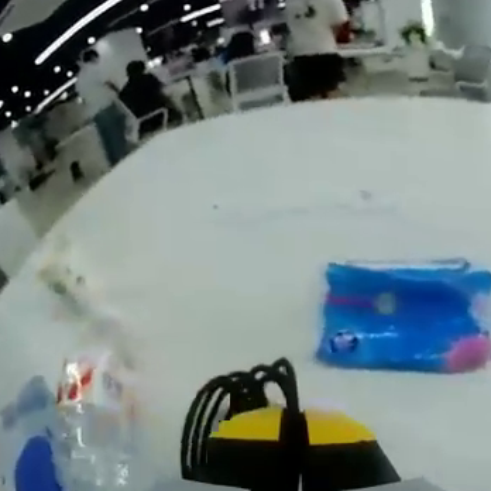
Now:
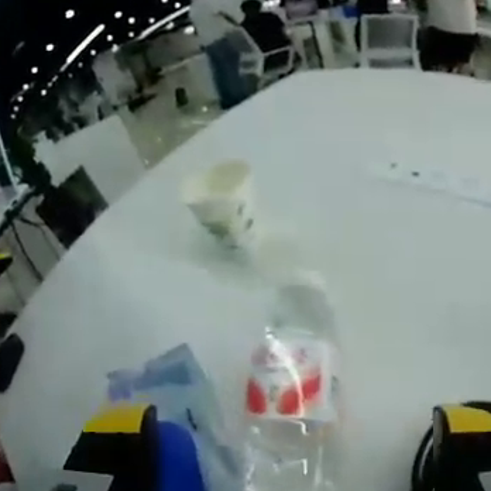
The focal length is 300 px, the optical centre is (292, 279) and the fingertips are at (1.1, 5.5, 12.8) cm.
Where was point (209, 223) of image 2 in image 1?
[52, 285]
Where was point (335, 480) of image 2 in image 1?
[129, 456]
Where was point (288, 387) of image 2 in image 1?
[72, 382]
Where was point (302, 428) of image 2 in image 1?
[78, 408]
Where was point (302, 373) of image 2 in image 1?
[81, 371]
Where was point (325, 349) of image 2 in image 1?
[105, 354]
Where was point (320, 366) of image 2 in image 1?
[95, 365]
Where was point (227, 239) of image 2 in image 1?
[67, 295]
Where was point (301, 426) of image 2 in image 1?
[77, 407]
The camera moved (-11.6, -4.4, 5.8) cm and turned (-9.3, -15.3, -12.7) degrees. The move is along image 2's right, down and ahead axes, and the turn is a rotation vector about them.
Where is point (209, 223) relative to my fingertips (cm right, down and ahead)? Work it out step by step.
Match in image 1: (52, 285)
Lens distortion: too large to triangulate
Depth ≈ 26.6 cm
Right of the camera ≈ -7.7 cm
Down from the camera ≈ -5.2 cm
Offset = (right, down, depth) - fingertips = (-7.7, -5.2, 26.6) - (1.1, 5.5, 12.8) = (-8.8, -10.7, 13.8) cm
If I closed now, would that point be between the fingertips? no
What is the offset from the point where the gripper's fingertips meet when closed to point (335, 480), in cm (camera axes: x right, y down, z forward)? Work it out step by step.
Match in image 1: (129, 456)
Lens distortion: too large to triangulate
Depth ≈ 15.7 cm
Right of the camera ≈ 2.7 cm
Down from the camera ≈ 12.7 cm
Offset = (right, down, depth) - fingertips = (2.7, 12.7, 15.7) - (1.1, 5.5, 12.8) = (1.6, 7.2, 2.9) cm
If I closed now, would that point be between the fingertips? no
